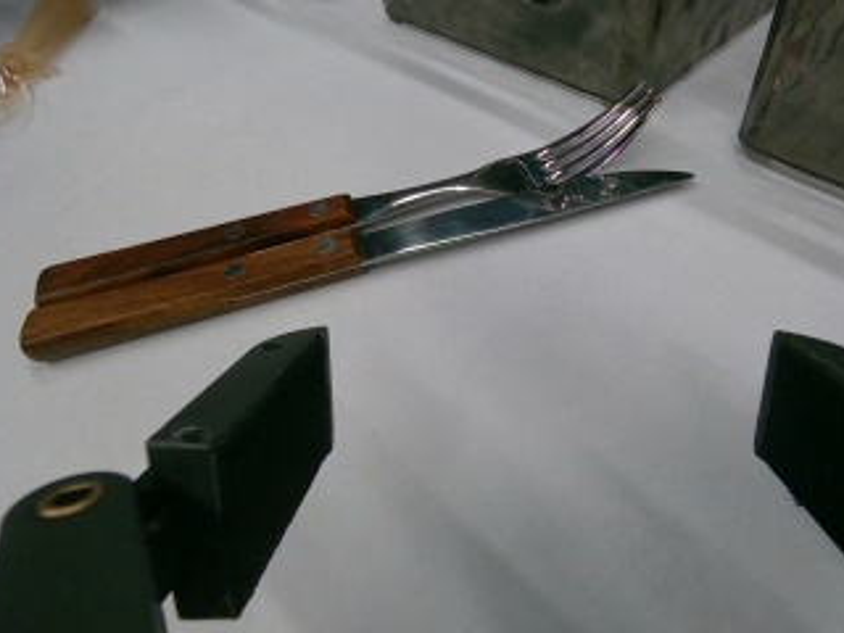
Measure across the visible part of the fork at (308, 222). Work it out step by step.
Real size ≈ 19.8 cm
Opposite edges: (42, 305), (644, 119)
Size in pixels = sqrt((644 - 42)^2 + (305 - 119)^2) = 630 px
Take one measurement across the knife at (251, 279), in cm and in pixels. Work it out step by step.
Real size ≈ 19.6 cm
Opposite edges: (22, 339), (673, 171)
Size in pixels = sqrt((673 - 22)^2 + (339 - 171)^2) = 672 px
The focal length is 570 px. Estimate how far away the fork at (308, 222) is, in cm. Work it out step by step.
Distance = focal length * real size / size in pixels = 570 * 19.8 / 630 = 17.9 cm
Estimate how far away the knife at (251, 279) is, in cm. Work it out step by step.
Distance = focal length * real size / size in pixels = 570 * 19.6 / 672 = 16.6 cm
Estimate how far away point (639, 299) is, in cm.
15.7
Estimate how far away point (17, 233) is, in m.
0.20
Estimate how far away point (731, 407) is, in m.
0.14
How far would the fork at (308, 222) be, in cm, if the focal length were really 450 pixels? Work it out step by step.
Distance = focal length * real size / size in pixels = 450 * 19.8 / 630 = 14.1 cm
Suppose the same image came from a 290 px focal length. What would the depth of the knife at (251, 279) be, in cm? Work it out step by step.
Distance = focal length * real size / size in pixels = 290 * 19.6 / 672 = 8.5 cm
